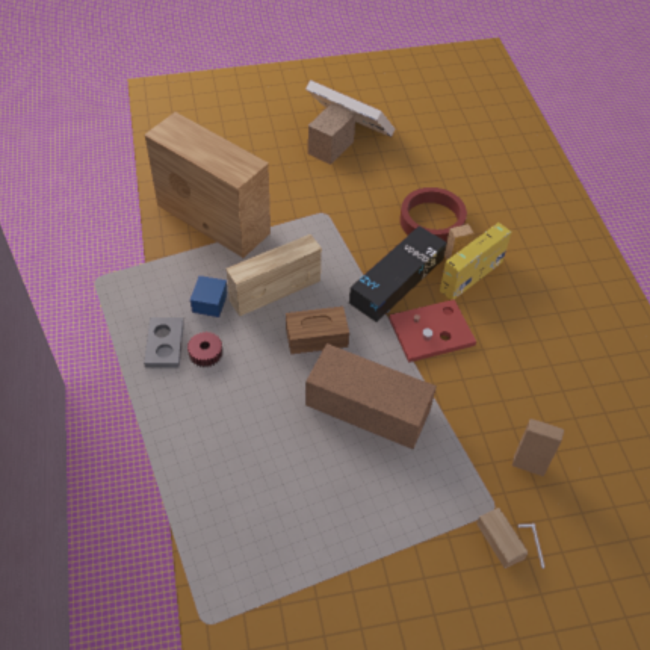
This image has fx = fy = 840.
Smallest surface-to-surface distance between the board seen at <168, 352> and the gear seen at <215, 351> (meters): 0.01
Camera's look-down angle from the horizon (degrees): 54
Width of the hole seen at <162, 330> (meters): 0.02
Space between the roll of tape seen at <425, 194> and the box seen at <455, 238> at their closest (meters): 0.02
